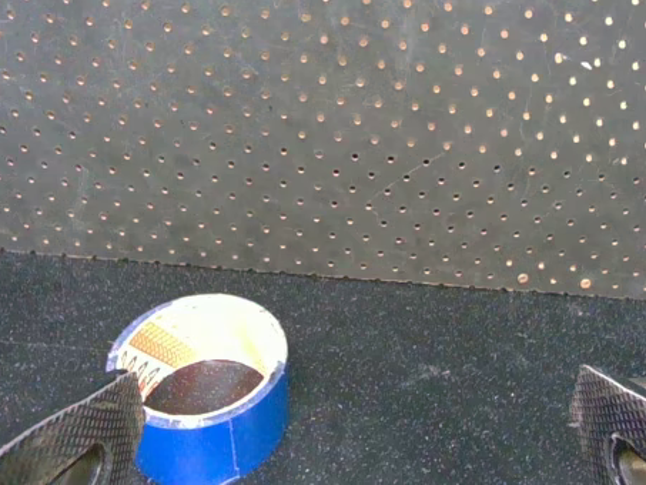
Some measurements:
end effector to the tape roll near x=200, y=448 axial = 65 millimetres.
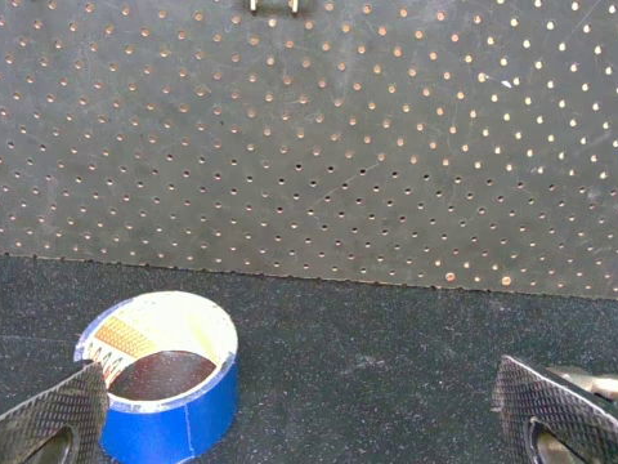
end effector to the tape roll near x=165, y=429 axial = 66 millimetres.
